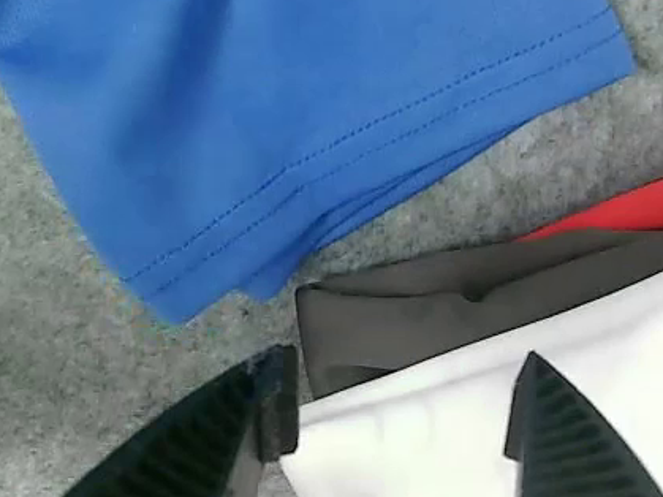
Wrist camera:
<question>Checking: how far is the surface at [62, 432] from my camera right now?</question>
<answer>roughly 0.24 m</answer>
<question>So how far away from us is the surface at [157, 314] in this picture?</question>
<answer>roughly 0.22 m</answer>
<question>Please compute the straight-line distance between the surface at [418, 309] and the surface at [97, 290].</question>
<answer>roughly 0.10 m</answer>
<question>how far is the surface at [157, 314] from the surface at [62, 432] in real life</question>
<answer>roughly 0.06 m</answer>
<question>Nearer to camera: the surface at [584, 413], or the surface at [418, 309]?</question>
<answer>the surface at [584, 413]</answer>
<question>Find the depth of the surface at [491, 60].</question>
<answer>roughly 0.21 m</answer>
